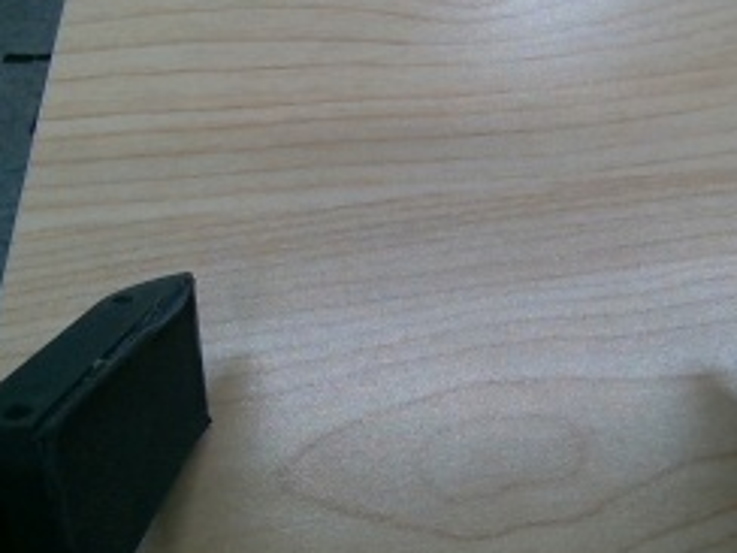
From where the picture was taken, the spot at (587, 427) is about 97 millimeters away.
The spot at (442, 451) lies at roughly 98 millimeters from the camera.
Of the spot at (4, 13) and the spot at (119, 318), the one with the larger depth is the spot at (4, 13).
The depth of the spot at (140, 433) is 75 millimeters.
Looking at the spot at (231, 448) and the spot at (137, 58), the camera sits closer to the spot at (231, 448).
